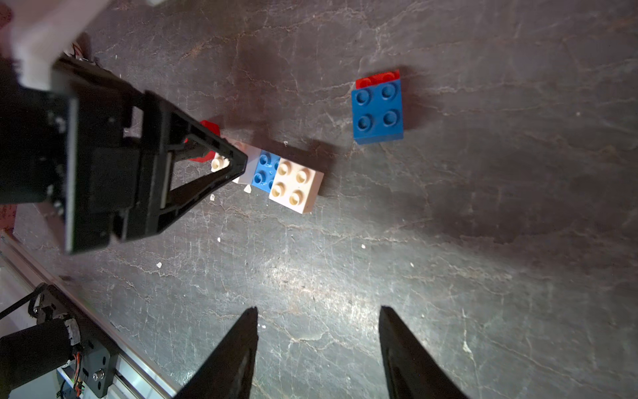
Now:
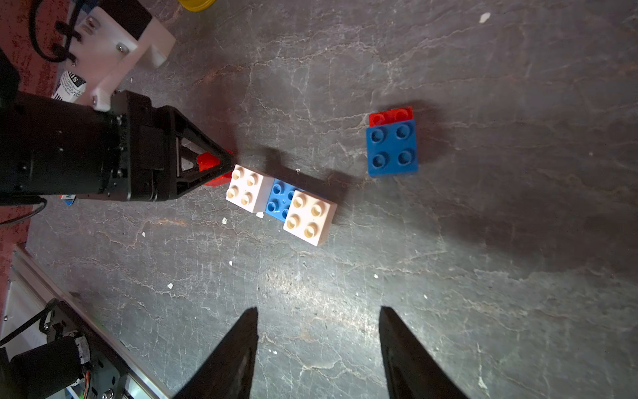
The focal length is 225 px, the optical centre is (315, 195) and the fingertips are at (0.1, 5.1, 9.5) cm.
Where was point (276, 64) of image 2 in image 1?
[263, 34]
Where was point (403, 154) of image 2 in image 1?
[388, 115]
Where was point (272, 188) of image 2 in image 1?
[259, 159]
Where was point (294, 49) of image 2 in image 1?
[281, 17]
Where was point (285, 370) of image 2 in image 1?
[274, 344]
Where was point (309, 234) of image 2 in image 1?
[294, 201]
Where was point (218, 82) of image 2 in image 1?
[204, 55]
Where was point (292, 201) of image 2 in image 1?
[277, 170]
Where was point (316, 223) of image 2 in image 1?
[301, 191]
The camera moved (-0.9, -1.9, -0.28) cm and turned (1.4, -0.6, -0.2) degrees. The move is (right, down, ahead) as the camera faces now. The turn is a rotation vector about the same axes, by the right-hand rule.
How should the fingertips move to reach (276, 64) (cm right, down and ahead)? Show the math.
Match in image 1: (263, 34)
Lens distortion: small, but non-square pixels can throw off triangulation
Depth: about 23.3 cm
Right of the camera: about -4.0 cm
Down from the camera: about -12.7 cm
From the fingertips = (right, down, depth) - fingertips = (-4.0, -12.7, 23.3) - (0.1, 5.1, 9.5) = (-4.1, -17.8, 13.8) cm
Between the fingers? no
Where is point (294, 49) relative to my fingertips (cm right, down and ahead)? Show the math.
Match in image 1: (281, 17)
Lens distortion: small, but non-square pixels can throw off triangulation
Depth: about 22.5 cm
Right of the camera: about -2.1 cm
Down from the camera: about -13.7 cm
From the fingertips = (right, down, depth) - fingertips = (-2.1, -13.7, 22.5) - (0.1, 5.1, 9.5) = (-2.2, -18.8, 13.0) cm
Between the fingers? no
